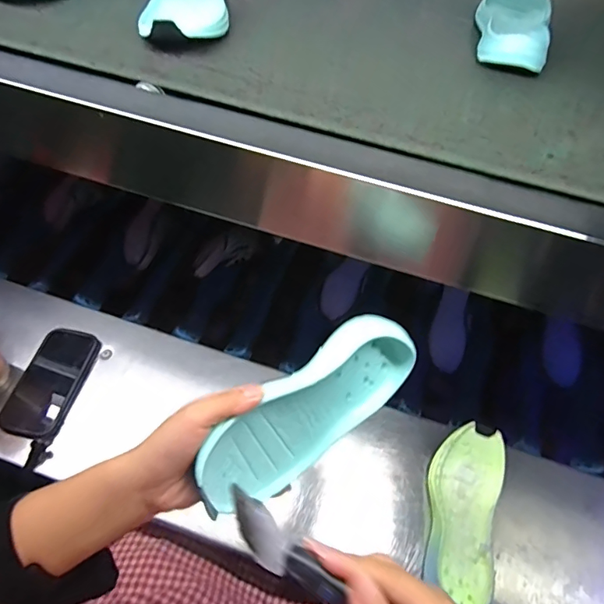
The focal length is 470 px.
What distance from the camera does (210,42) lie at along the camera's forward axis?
18.42 inches

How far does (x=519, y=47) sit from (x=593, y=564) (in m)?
0.631

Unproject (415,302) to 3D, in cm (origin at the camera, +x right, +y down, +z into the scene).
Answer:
(21.8, 0.0, 88.7)

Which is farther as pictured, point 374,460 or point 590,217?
point 374,460

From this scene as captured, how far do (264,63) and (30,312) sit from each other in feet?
1.861

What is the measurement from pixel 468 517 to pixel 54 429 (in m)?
0.562

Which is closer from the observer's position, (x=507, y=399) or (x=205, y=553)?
(x=205, y=553)

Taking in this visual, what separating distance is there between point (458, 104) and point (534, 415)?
1.816ft

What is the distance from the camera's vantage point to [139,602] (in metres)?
0.551

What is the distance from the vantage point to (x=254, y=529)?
30.6 centimetres

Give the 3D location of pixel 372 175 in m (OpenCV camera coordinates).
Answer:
(0.057, -0.101, 0.362)

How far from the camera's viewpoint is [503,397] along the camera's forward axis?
30.57 inches

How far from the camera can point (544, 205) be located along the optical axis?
35.9 centimetres

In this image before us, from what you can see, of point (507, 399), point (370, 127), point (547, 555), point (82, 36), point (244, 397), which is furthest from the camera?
point (507, 399)

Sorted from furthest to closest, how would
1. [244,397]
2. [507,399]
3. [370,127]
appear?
[507,399]
[370,127]
[244,397]

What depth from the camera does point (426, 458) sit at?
66.7 centimetres

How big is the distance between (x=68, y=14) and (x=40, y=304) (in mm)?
477

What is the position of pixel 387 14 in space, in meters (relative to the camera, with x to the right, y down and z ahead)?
(0.103, -0.345, 0.530)

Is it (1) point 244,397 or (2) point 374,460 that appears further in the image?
(2) point 374,460

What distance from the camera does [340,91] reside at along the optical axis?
17.02 inches

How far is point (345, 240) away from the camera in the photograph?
20.85 inches

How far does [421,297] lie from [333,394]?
0.533 m

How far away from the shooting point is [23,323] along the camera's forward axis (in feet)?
2.426
